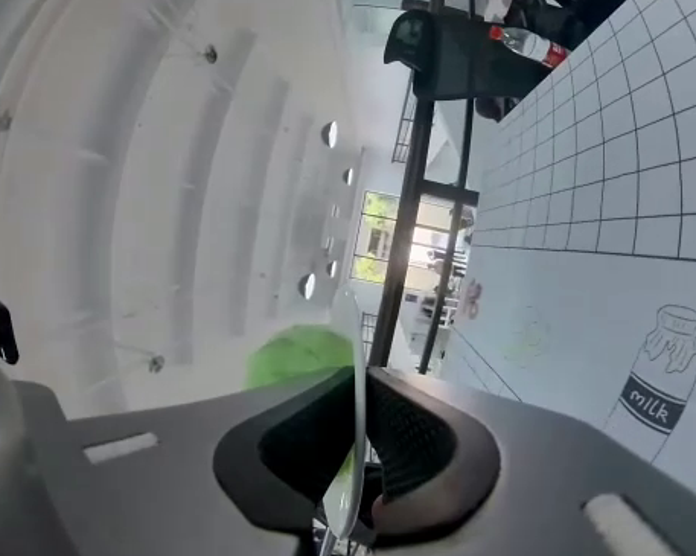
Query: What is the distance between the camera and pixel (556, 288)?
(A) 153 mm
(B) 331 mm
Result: B
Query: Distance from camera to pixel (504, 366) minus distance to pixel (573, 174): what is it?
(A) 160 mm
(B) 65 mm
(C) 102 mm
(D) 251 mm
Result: A
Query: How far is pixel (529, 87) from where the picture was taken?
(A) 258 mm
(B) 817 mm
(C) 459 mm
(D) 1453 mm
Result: C
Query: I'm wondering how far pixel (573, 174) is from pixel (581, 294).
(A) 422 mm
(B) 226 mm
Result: B
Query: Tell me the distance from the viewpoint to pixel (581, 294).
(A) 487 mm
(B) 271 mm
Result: B
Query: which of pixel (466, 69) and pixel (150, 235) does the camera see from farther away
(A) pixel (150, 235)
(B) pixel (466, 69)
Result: A
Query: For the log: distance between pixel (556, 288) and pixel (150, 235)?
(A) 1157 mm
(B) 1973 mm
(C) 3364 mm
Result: C
